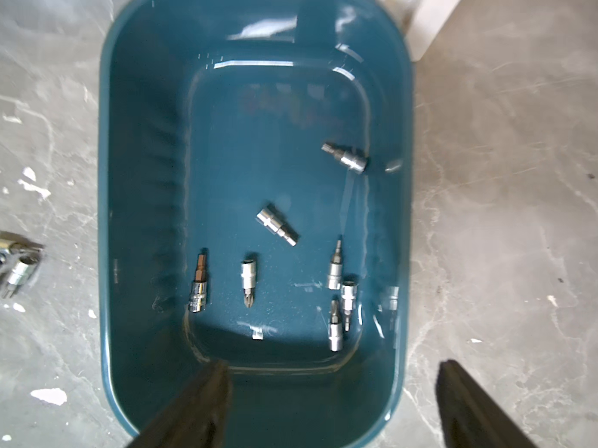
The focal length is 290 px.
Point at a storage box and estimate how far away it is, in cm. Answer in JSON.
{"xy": [144, 174], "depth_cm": 18.1}
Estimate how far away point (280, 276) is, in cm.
22.1
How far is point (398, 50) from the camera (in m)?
0.155
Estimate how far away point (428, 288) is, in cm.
22.8
